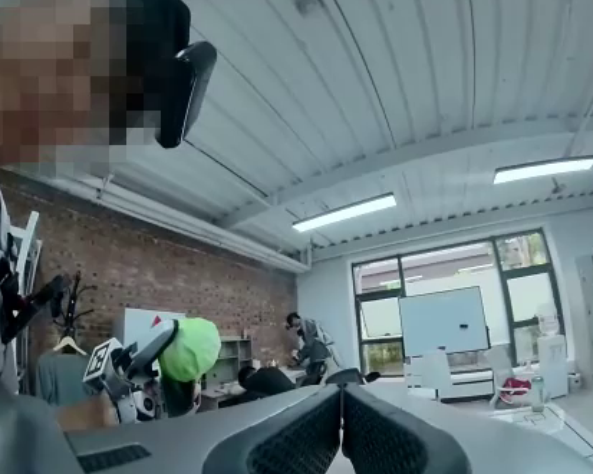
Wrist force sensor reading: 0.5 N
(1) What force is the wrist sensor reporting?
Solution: The wrist sensor is reporting 0.5 N.
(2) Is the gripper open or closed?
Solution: Closed
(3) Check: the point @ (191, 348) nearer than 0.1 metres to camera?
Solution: Nope
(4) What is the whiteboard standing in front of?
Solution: The large window
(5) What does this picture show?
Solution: A tilted view past dark gripper fingers into a room with a brick wall, a pale ribbed ceiling, a few people, a whiteboard and a large window.
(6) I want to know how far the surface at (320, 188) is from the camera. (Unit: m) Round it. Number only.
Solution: 2.2
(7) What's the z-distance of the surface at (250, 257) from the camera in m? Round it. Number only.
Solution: 3.5
